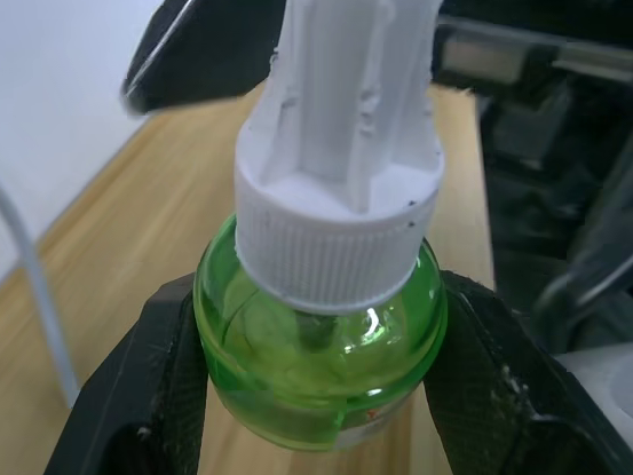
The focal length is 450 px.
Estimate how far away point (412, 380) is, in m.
0.070
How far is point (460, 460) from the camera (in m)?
0.071
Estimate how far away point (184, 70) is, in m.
0.074
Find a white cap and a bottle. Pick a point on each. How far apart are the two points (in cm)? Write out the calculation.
White cap: pixel (340, 158), depth ≈ 5.4 cm
Bottle: pixel (321, 301), depth ≈ 6.0 cm
Gap in the image plane ≈ 1.8 cm
Depth gap = 6.0 − 5.4 = 0.6 cm
Straight-line distance = √(gap in the image plane² + depth gap²) = √(1.8² + 0.6²) = 1.9 cm
